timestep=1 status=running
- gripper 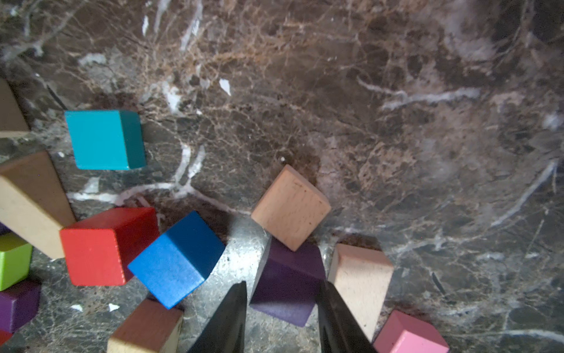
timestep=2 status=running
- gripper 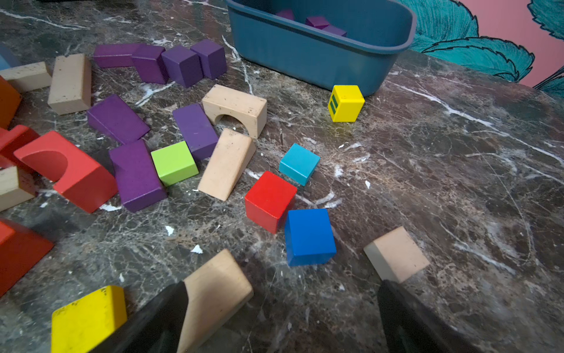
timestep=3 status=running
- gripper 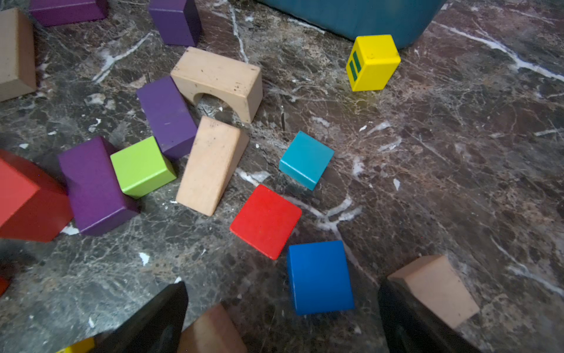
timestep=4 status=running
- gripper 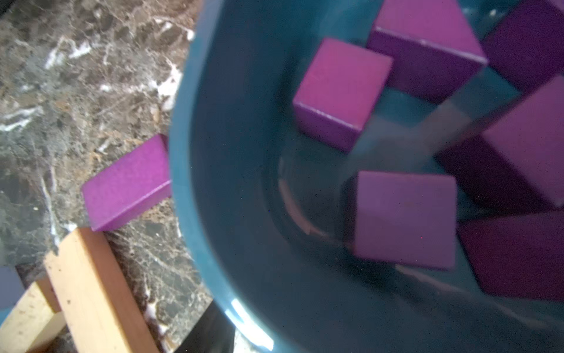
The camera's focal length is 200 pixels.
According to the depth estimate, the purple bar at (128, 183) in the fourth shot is 11.0 cm from the camera.
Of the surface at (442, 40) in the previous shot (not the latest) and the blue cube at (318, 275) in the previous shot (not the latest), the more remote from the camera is the surface at (442, 40) in the previous shot (not the latest).
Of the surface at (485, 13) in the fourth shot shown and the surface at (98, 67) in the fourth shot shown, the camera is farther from the surface at (98, 67) in the fourth shot shown.
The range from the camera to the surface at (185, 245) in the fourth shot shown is 11.4 cm.
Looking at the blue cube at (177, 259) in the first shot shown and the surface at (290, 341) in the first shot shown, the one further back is the surface at (290, 341) in the first shot shown.
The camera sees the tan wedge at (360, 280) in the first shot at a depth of 10.9 cm.
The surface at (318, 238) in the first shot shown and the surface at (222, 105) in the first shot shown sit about 9.1 cm from each other.
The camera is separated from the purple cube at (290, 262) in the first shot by 9.7 cm.
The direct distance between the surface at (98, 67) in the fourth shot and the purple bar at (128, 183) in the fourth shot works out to 10.0 cm.
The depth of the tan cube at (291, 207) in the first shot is 9.8 cm.
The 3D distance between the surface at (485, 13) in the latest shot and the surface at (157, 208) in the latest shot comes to 19.3 cm.
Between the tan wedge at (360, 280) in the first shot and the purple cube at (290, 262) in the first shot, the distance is 4.3 cm.
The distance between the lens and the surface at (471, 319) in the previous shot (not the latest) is 12.1 cm.
